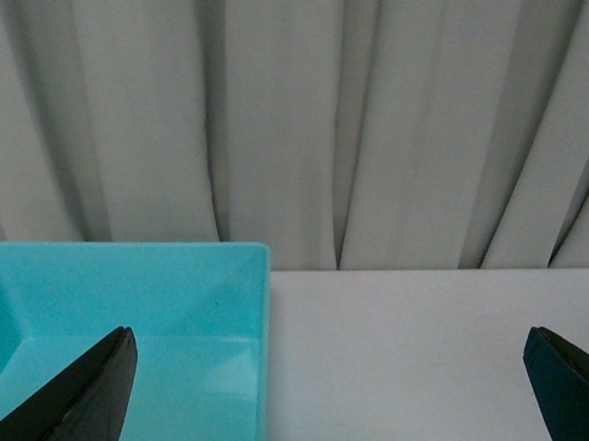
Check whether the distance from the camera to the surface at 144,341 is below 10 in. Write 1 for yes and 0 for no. 0
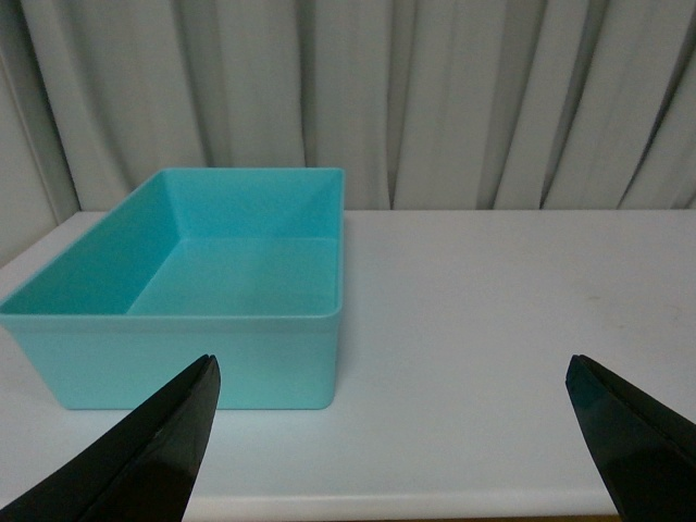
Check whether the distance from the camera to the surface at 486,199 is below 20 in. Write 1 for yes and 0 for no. 0
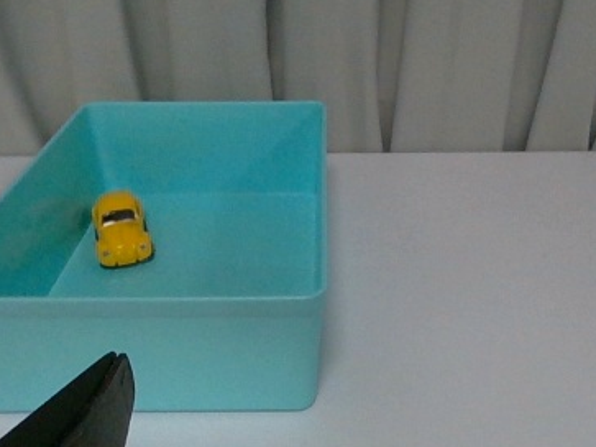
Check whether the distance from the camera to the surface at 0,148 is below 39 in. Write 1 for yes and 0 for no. 1
